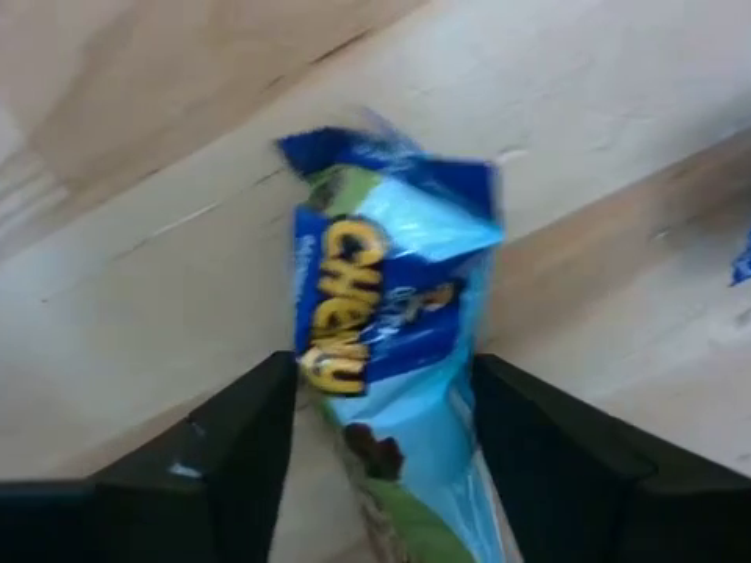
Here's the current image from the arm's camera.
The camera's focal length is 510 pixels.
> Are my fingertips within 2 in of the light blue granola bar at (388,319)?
yes
